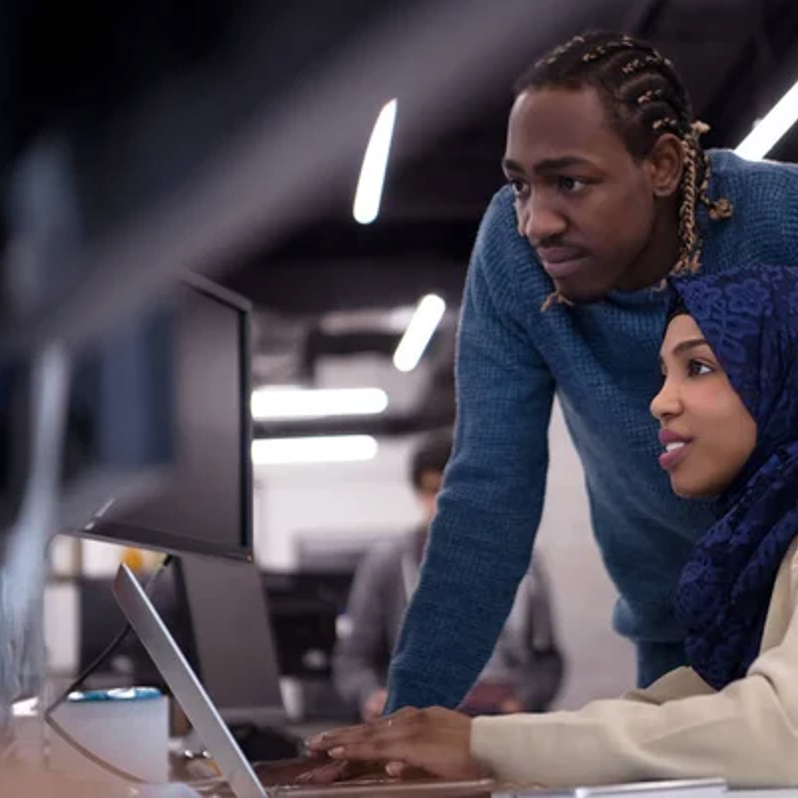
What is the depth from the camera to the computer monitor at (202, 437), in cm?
190.8
